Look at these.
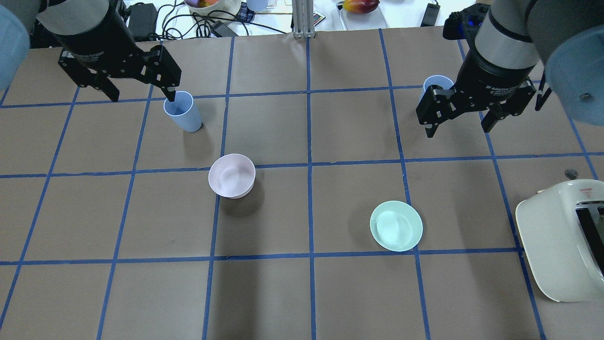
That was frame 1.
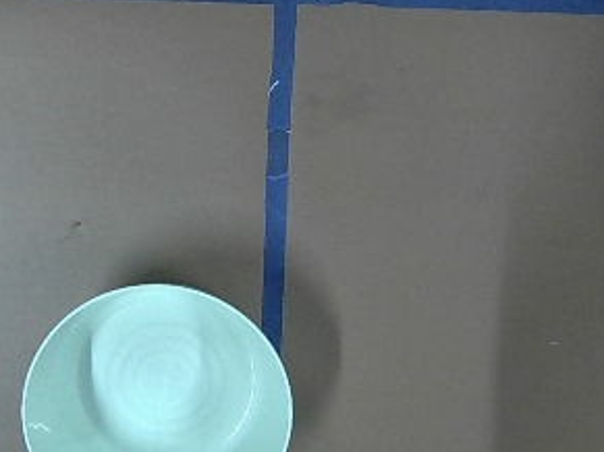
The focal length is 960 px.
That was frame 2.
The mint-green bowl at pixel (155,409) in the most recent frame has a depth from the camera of 0.463 m.
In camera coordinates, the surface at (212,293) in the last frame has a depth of 0.454 m.
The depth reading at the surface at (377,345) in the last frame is 0.463 m.
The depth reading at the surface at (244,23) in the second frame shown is 0.428 m.
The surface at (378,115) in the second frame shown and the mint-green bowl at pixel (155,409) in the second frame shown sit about 0.177 m from each other.
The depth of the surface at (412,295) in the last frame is 0.458 m.
